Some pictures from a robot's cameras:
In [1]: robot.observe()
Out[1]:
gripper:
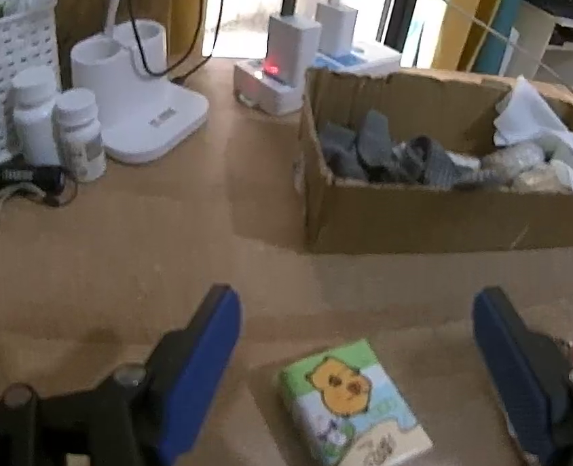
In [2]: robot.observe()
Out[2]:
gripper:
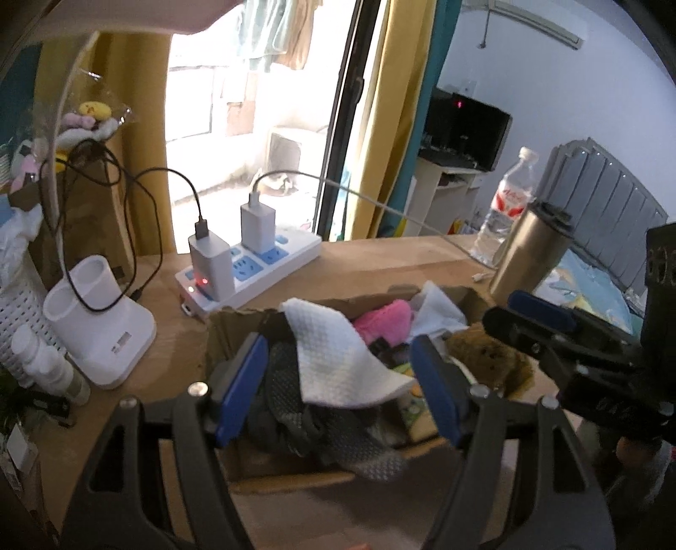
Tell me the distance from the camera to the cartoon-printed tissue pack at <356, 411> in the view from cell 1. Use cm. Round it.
17 centimeters

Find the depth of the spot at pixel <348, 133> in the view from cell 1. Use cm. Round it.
28 centimeters

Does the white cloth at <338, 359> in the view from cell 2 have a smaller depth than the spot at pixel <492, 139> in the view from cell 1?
yes

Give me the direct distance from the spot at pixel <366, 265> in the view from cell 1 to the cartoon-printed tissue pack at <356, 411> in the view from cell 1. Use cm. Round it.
11 centimeters

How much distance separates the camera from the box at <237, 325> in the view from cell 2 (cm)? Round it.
18 centimeters

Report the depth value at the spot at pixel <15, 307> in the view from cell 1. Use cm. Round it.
21 centimeters

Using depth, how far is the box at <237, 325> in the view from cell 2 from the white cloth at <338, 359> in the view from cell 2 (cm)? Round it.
8 centimeters

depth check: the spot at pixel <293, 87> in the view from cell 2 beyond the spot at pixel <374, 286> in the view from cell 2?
yes

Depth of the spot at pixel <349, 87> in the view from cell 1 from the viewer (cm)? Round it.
30 centimeters

